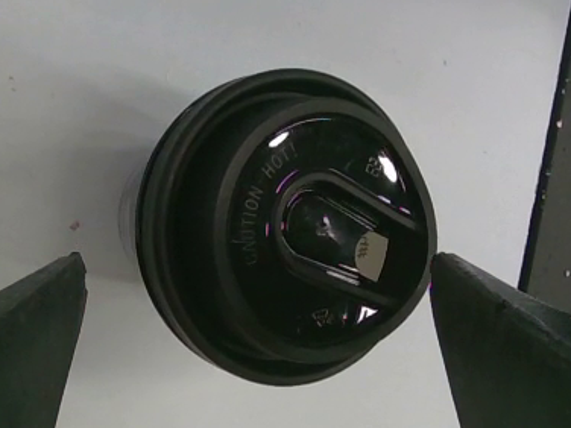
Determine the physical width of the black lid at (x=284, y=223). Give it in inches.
The black lid at (x=284, y=223) has a width of 3.3 in.
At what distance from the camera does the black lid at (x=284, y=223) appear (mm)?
The camera sees the black lid at (x=284, y=223) at a depth of 154 mm.
